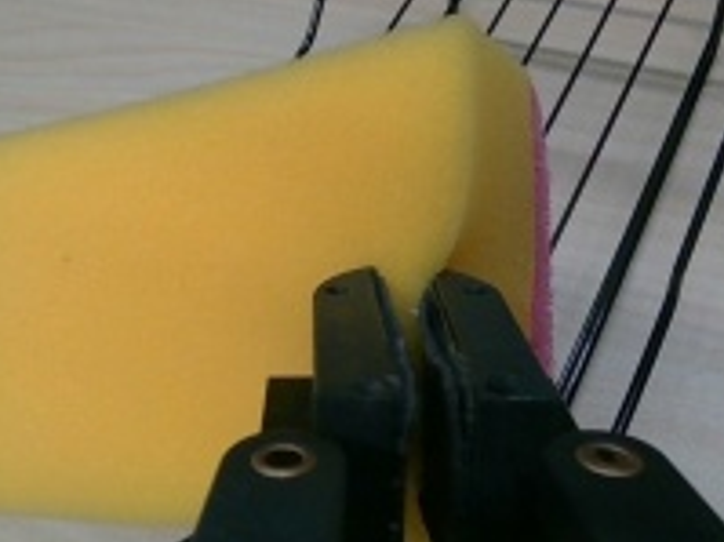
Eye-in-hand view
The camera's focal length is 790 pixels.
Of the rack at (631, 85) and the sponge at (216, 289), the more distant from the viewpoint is the rack.
